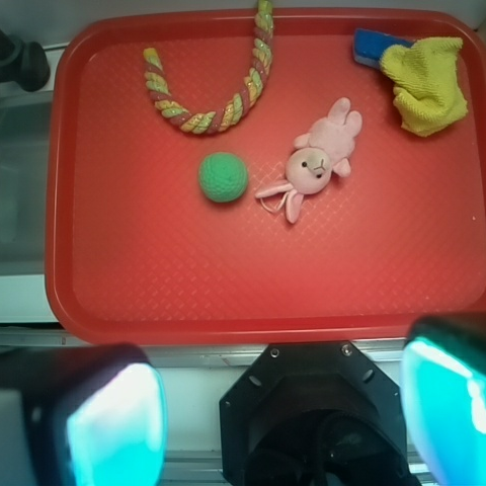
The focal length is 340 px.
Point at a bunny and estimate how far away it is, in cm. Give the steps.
Position in the image: (323, 152)
Endpoints: (295, 140), (329, 178)
Apparent size = sqrt((329 - 295)**2 + (178 - 140)**2) = 51 px
True size ~ 4.3 cm
Depth = focal length * true size / apparent size = 340 * 4.3 / 51 = 28.7 cm
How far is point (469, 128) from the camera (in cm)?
30.0
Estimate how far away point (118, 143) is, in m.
0.295
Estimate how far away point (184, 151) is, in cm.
29.5
